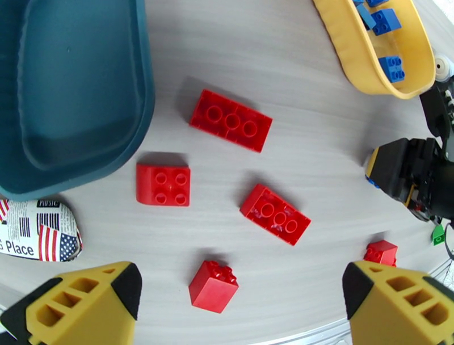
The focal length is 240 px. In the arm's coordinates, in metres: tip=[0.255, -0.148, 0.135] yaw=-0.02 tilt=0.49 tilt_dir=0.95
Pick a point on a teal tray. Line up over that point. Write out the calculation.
Teal tray: at (74, 113)
Going straight down, the gripper lands at: (194, 209)
Offset right in the picture ~ -0.114 m
Offset up in the picture ~ 0.088 m
Picture right, in the arm's axes = (cos(yaw), sin(yaw)) = (cos(-0.02), sin(-0.02)) = (1.000, -0.020)
Picture up, in the arm's axes = (-sin(yaw), cos(yaw)) = (0.020, 1.000)
Move = offset right * picture right + offset up * picture up = -0.114 * (1.000, -0.020) + 0.088 * (0.020, 1.000) = (-0.112, 0.090) m
Target = tip + move = (0.255, -0.148) + (-0.112, 0.090) = (0.143, -0.058) m
Length of the move = sqrt((-0.112)**2 + 0.090**2) = 0.144 m
Lined up before the move (within 0.02 m)? 0.144 >= 0.02, so no
